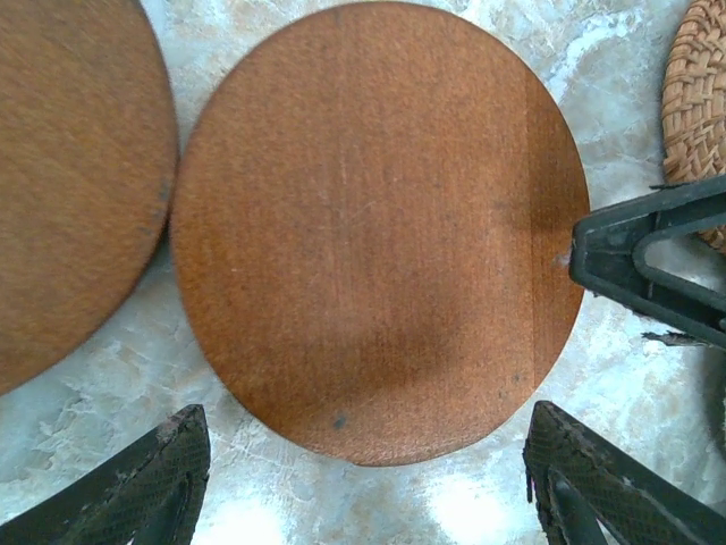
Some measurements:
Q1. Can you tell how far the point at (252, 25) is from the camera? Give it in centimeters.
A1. 10.2 centimeters

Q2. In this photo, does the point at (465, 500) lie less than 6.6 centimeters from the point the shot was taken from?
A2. no

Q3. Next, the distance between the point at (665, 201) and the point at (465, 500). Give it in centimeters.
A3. 9.5 centimeters

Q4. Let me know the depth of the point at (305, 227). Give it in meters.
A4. 0.097 meters

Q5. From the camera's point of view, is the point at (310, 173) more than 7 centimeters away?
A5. yes

